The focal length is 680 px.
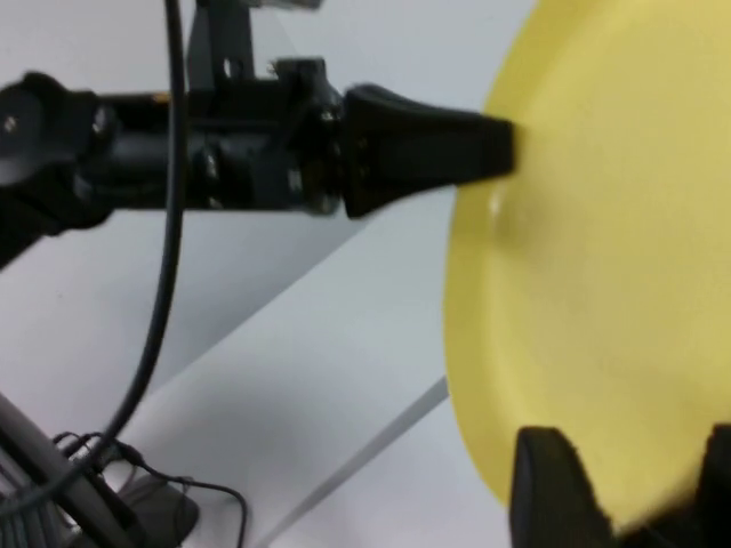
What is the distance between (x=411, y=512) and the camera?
2.054ft

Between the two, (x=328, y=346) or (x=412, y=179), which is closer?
(x=412, y=179)

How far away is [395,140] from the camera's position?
0.980 feet

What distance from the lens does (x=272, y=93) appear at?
0.941 feet

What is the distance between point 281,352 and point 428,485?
1.248 feet

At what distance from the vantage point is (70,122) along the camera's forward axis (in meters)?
0.319

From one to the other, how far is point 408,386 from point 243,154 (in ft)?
1.655

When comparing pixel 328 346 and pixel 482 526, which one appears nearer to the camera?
pixel 482 526

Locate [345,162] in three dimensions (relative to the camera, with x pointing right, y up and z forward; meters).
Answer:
(-0.004, 0.052, 0.298)

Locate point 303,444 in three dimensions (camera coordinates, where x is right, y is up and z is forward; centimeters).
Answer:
(-6.0, -18.5, 78.4)

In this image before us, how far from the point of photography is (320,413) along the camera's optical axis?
80.8 cm

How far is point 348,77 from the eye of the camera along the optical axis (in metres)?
0.941

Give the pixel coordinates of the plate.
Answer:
(605, 252)

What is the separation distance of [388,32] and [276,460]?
0.550 m

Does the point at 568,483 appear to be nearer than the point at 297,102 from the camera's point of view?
Yes

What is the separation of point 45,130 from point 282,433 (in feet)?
1.849

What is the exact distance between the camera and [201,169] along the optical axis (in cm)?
30.3

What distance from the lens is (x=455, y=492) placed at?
24.18 inches
